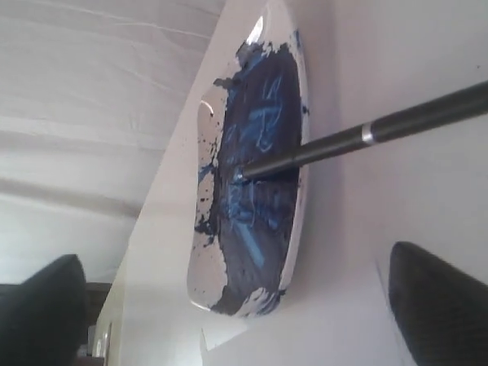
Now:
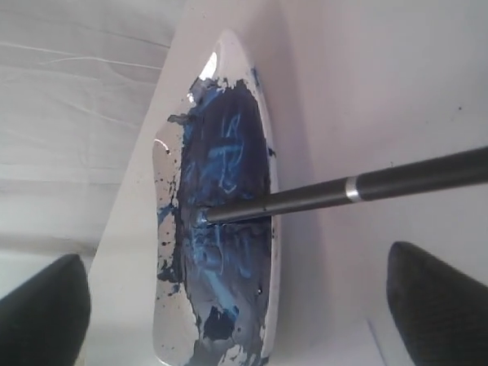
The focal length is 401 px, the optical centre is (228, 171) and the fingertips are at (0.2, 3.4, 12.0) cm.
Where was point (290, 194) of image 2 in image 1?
[316, 143]
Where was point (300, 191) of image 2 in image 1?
[325, 140]
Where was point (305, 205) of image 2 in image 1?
[328, 152]
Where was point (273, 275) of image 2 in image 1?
[295, 221]
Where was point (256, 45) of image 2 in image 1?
[301, 10]
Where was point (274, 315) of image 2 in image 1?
[293, 255]
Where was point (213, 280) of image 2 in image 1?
[244, 232]
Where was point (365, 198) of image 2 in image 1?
[379, 140]
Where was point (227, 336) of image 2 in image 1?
[253, 280]
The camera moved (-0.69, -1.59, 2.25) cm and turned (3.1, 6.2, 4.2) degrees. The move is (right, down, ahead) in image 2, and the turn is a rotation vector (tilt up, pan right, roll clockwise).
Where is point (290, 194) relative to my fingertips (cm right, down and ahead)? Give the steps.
In image 1: (316, 143)
Lens distortion: small
With the camera's turn undone = (316, 143) rotated by (-3.1, -6.2, -4.2) degrees = (270, 160)
Shift in y = 160 - 194 = -34 px
Pixels from centre = 160 - 171 = -11 px
Depth = (focal length * move down - pixels from centre * move ahead) / shift = (401 * (-1.59) - (-11) * 2.25) / (-34) = (-637.59 - (-24.75)) / (-34) = -612.84 / (-34) = 18.0 cm
Right of the camera = (x - centre x) * depth / focal length = (290 - 228) * 18.0 / 401 = 2.8 cm
Down from the camera = (y - centre y) * depth / focal length = (194 - 171) * 18.0 / 401 = 1.0 cm
From the fingertips = (right, down, depth) - fingertips = (2.8, 1.0, 18.0) - (0.2, 3.4, 12.0) = (2.6, -2.4, 6.0) cm
If I closed now, would that point be between the fingertips? no
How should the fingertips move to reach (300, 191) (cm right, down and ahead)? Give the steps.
In image 1: (325, 140)
Lens distortion: small
With the camera's turn undone = (325, 140) rotated by (-3.1, -6.2, -4.2) degrees = (278, 157)
Shift in y = 157 - 191 = -34 px
Pixels from centre = 157 - 171 = -14 px
Depth = (focal length * move down - pixels from centre * move ahead) / shift = (401 * (-1.59) - (-14) * 2.25) / (-34) = (-637.59 - (-31.5)) / (-34) = -606.09 / (-34) = 17.8 cm
Right of the camera = (x - centre x) * depth / focal length = (300 - 228) * 17.8 / 401 = 3.2 cm
Down from the camera = (y - centre y) * depth / focal length = (191 - 171) * 17.8 / 401 = 0.9 cm
From the fingertips = (right, down, depth) - fingertips = (3.2, 0.9, 17.8) - (0.2, 3.4, 12.0) = (3.0, -2.5, 5.8) cm
If I closed now, would that point be between the fingertips? no
